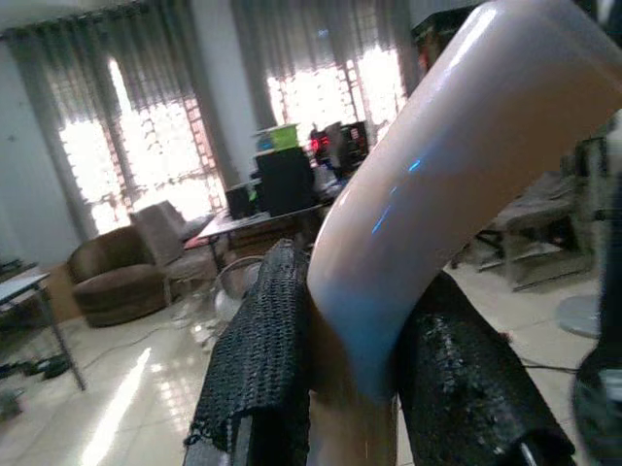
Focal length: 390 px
Is the dustpan handle @ x=437, y=184 less than 0.08 meters from the camera? Yes or no?
Yes
How far does the surface at x=435, y=366 sit from the dustpan handle @ x=437, y=184?
0.028 meters
Based on this photo, what's the distance between the surface at x=430, y=82 and the surface at x=401, y=282?
0.035 meters
the depth at the surface at x=425, y=285?
0.070 meters
Looking at this photo, what's the depth of the surface at x=401, y=282?
0.067 meters
What's the camera's distance to the surface at x=435, y=366?
0.061 meters
